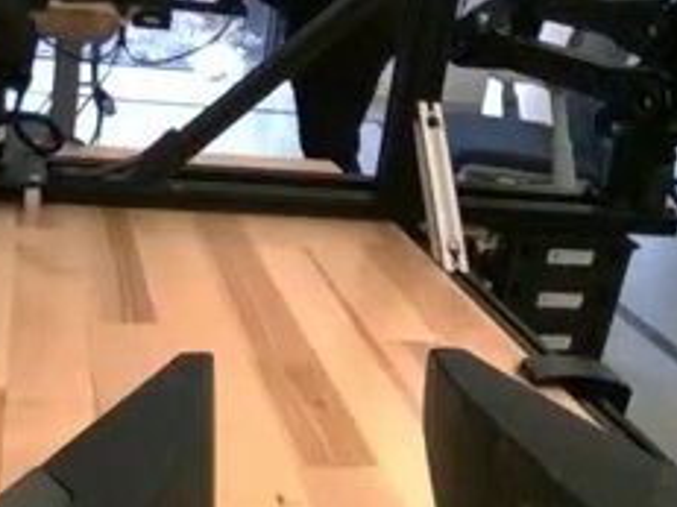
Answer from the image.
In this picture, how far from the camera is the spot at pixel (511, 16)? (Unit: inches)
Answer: about 34.3 inches
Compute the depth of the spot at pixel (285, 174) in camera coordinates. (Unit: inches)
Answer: about 33.4 inches
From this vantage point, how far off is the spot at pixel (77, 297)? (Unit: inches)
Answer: about 23.2 inches
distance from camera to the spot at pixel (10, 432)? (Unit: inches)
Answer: about 17.2 inches
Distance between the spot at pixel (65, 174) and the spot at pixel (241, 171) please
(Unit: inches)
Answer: about 6.4 inches
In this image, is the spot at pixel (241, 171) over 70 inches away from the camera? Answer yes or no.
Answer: no
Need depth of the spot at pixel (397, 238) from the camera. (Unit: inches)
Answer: about 31.4 inches
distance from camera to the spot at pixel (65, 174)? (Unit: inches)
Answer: about 29.4 inches
